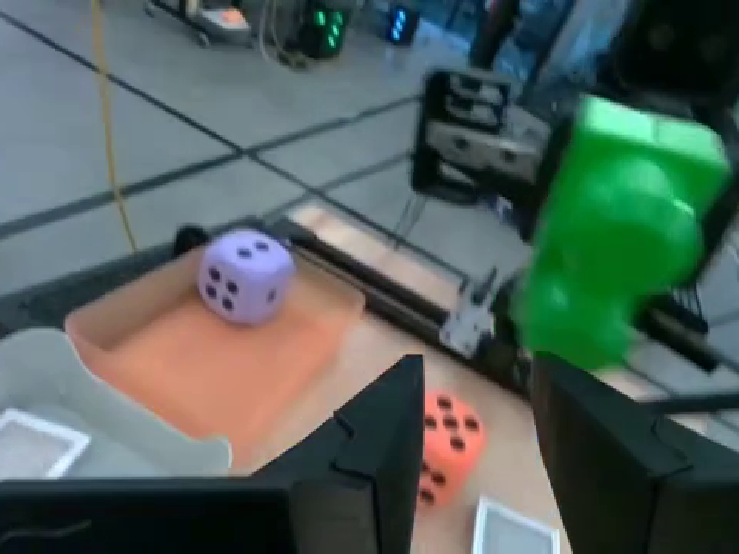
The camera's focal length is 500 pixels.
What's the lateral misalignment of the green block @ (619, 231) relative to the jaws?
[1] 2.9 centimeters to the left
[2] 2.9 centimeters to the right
2
